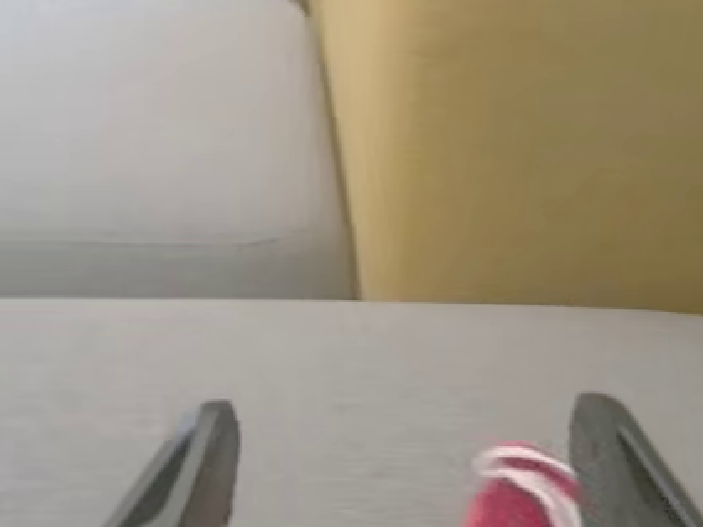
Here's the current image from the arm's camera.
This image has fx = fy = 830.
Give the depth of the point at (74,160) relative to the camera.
about 26.4in
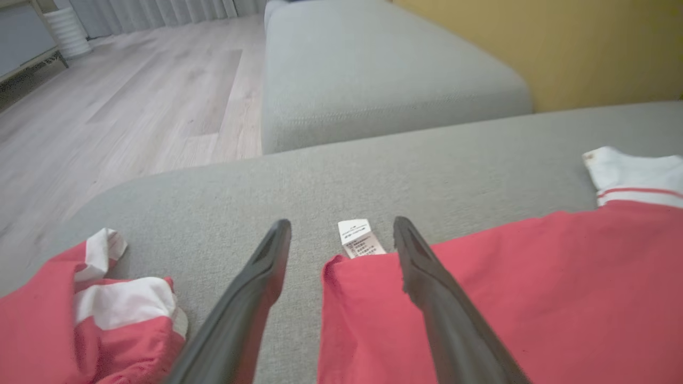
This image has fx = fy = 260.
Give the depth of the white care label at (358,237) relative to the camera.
about 8.4in
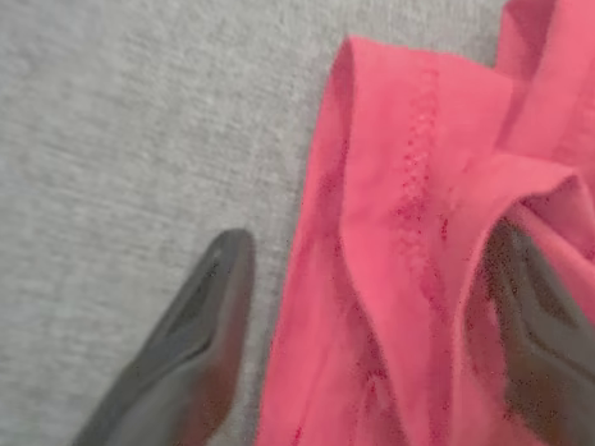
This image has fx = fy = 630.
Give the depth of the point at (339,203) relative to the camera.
about 4.2in
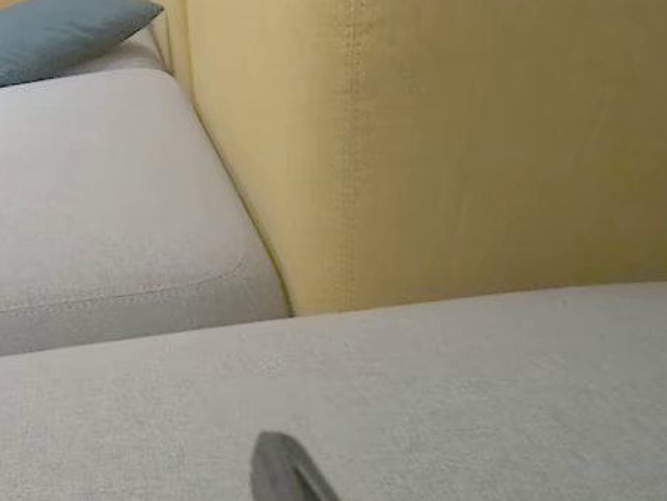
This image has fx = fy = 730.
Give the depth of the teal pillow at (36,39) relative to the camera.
about 63.2in
